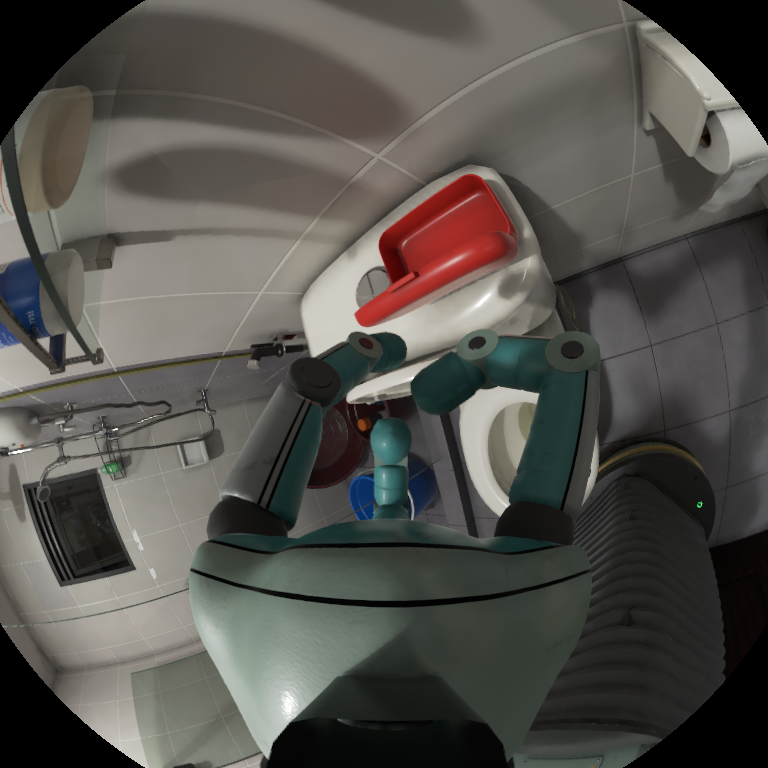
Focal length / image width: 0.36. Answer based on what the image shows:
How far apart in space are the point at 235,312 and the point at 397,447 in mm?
459

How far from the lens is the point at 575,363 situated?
0.203 ft

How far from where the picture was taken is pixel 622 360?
67.2 cm

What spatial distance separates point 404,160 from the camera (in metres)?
0.212

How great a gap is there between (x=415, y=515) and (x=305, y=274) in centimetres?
111.3

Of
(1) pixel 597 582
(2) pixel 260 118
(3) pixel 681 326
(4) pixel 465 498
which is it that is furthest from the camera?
(4) pixel 465 498

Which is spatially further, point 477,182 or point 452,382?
point 477,182

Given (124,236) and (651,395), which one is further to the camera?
(651,395)

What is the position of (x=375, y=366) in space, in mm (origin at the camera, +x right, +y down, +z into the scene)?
(-4, -8, 117)

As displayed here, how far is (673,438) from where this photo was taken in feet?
1.784

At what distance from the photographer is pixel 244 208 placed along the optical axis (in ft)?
0.703

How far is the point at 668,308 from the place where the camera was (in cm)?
51.6

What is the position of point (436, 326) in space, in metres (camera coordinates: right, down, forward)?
(0.056, -0.061, 0.283)

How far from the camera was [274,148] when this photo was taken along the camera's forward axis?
6.13 inches

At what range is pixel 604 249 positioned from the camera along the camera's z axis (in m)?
0.530

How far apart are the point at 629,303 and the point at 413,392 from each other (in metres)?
1.000

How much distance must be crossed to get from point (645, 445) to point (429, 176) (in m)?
0.929

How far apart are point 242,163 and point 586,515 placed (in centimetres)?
101.8

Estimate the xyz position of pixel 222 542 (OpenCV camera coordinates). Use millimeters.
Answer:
(-29, 29, 37)

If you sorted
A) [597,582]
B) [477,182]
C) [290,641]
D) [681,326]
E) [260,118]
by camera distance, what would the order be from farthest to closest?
1. [681,326]
2. [597,582]
3. [477,182]
4. [260,118]
5. [290,641]

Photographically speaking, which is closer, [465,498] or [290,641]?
[290,641]

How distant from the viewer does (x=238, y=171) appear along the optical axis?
16.5 centimetres

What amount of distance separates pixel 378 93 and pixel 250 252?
0.243 metres
